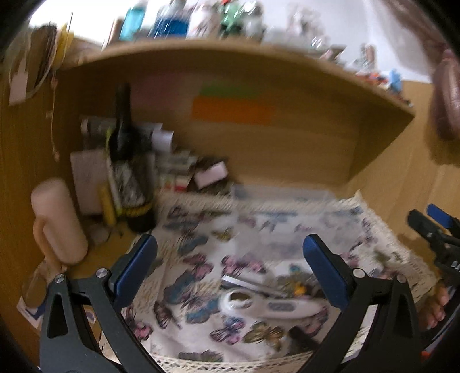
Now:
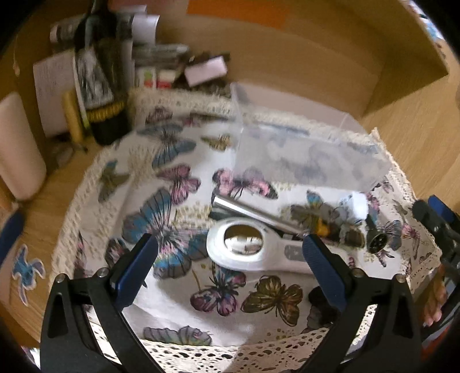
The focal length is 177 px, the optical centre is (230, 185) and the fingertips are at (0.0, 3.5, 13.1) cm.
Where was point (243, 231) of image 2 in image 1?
[240, 295]
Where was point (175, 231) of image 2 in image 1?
[198, 297]
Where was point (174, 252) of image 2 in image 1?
[198, 308]
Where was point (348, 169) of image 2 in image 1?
[330, 237]
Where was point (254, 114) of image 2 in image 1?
[251, 206]
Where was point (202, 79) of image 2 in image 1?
[208, 182]
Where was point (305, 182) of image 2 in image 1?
[289, 257]
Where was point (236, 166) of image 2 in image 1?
[238, 251]
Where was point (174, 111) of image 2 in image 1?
[189, 210]
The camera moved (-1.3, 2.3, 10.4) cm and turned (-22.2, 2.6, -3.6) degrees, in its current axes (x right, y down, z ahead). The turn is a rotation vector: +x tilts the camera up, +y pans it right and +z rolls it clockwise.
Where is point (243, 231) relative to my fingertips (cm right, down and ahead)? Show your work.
In image 1: (240, 295)
Lens distortion: too large to triangulate
Depth ≈ 13.6 cm
Right of the camera ≈ 1.0 cm
Down from the camera ≈ 3.7 cm
From the fingertips = (right, down, depth) - fingertips = (1.0, 3.7, 13.6) - (0.0, 3.5, 13.1) = (1.0, 0.2, 0.5) cm
If I closed now, would that point be between the fingertips? yes
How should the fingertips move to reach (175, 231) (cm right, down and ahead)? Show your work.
In image 1: (198, 297)
Lens distortion: too large to triangulate
Depth ≈ 15.4 cm
Right of the camera ≈ -5.1 cm
Down from the camera ≈ 4.2 cm
From the fingertips = (right, down, depth) - fingertips = (-5.1, 4.2, 15.4) - (0.0, 3.5, 13.1) = (-5.1, 0.7, 2.3) cm
If I closed now, would that point be between the fingertips? no
